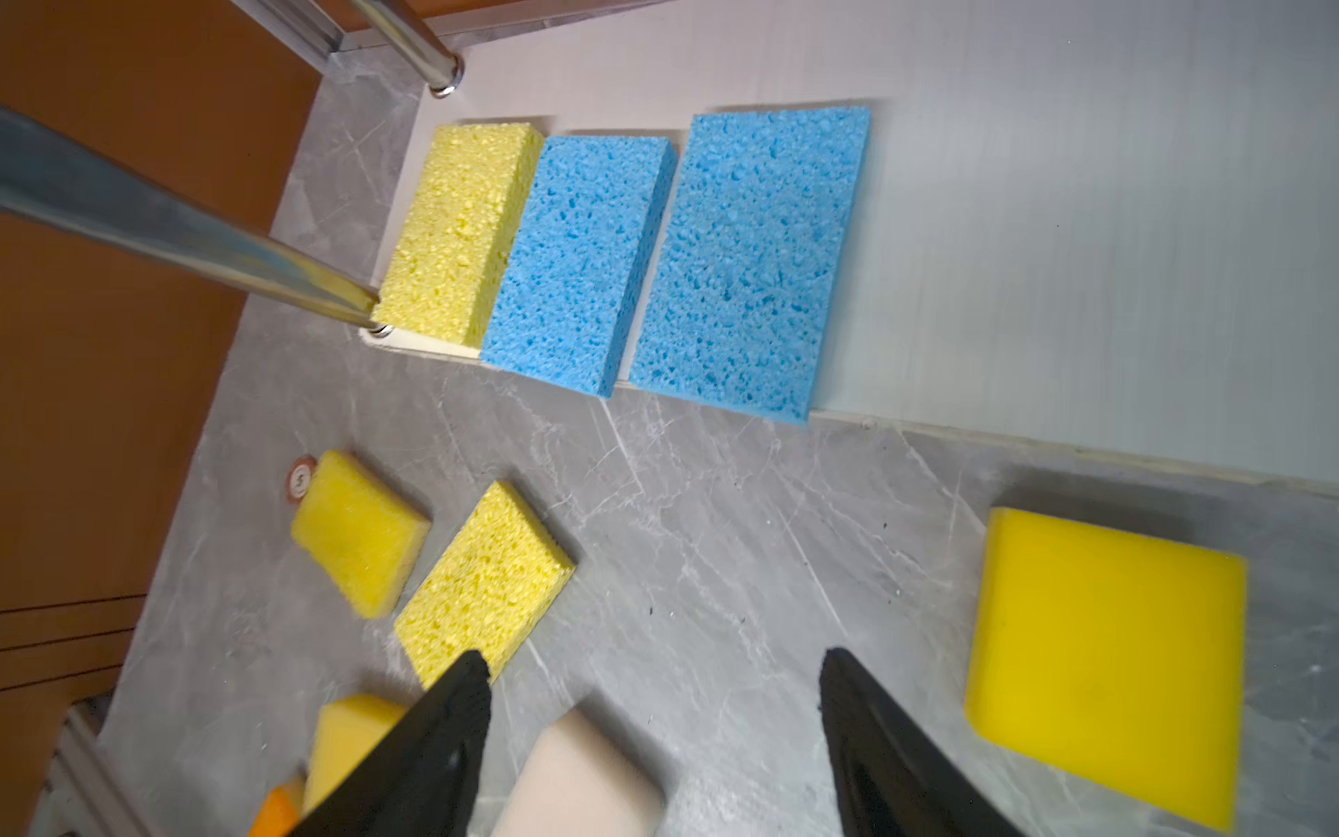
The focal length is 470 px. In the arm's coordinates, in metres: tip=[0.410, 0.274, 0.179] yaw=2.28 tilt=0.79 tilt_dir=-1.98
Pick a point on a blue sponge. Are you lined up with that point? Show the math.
Blue sponge: at (741, 291)
Going straight down, the gripper lands at: (778, 580)
Gap right in the image ~ 0.006 m (measured parallel to the ground, though from here the point appears left of the landing spot)
Gap up in the image ~ 0.112 m
Image right, in the arm's axes = (cos(yaw), sin(yaw)) = (cos(2.28), sin(2.28)) = (-0.651, 0.759)
Image up, in the arm's axes = (-sin(yaw), cos(yaw)) = (-0.759, -0.651)
Move = gap right * image right + gap up * image up = 0.006 * (-0.651, 0.759) + 0.112 * (-0.759, -0.651) = (-0.089, -0.068) m
New position = tip + move = (0.410, 0.274) + (-0.089, -0.068) = (0.321, 0.206) m
Length of the move = sqrt((-0.089)**2 + (-0.068)**2) = 0.112 m
Lined up (within 0.02 m)? 0.112 >= 0.02, so no
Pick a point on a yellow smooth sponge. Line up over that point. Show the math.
Yellow smooth sponge: at (1109, 646)
Going straight down, the gripper lands at: (778, 580)
Gap right in the image ~ 0.121 m
Gap up in the image ~ -0.014 m
Image right, in the arm's axes = (cos(yaw), sin(yaw)) = (cos(2.28), sin(2.28)) = (-0.651, 0.759)
Image up, in the arm's axes = (-sin(yaw), cos(yaw)) = (-0.759, -0.651)
Move = gap right * image right + gap up * image up = 0.121 * (-0.651, 0.759) + (-0.014) * (-0.759, -0.651) = (-0.068, 0.101) m
New position = tip + move = (0.410, 0.274) + (-0.068, 0.101) = (0.342, 0.375) m
Length of the move = sqrt((-0.068)**2 + 0.101**2) = 0.122 m
Already lined up (within 0.02 m)? 0.122 >= 0.02, so no
